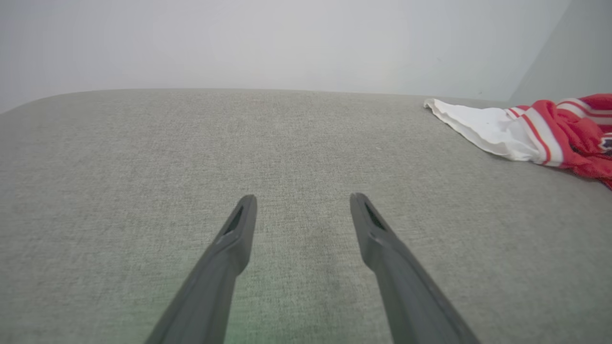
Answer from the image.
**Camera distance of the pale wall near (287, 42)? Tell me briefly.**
45.4 cm, roughly.

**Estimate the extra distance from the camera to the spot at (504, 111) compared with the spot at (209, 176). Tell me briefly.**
14.2 cm, approximately.

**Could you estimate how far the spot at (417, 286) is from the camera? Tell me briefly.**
Depth: 6.1 cm.

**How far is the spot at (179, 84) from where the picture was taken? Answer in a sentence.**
It's 47.2 cm away.

